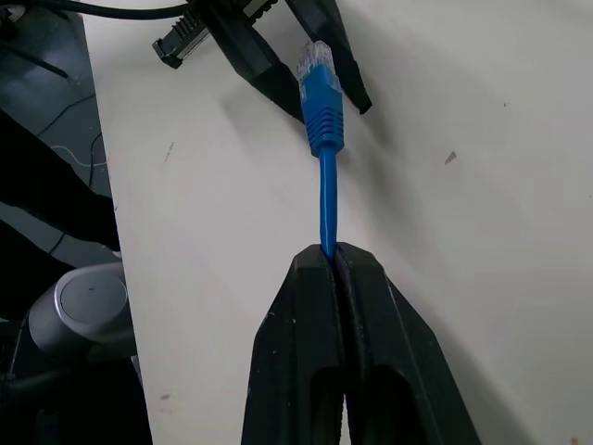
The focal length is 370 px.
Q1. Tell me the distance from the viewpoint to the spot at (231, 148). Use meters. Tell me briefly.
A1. Close to 0.202m.

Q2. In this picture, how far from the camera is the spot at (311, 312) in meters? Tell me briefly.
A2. About 0.067m from the camera.

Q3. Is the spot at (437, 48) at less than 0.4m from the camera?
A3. yes

